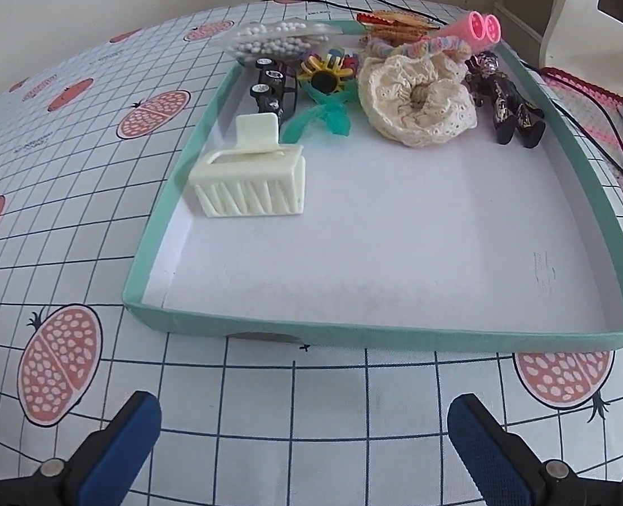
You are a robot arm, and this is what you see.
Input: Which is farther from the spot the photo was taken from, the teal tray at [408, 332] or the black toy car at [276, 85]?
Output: The black toy car
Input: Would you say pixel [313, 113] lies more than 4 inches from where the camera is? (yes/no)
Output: Yes
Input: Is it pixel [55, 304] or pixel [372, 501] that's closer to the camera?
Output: Pixel [372, 501]
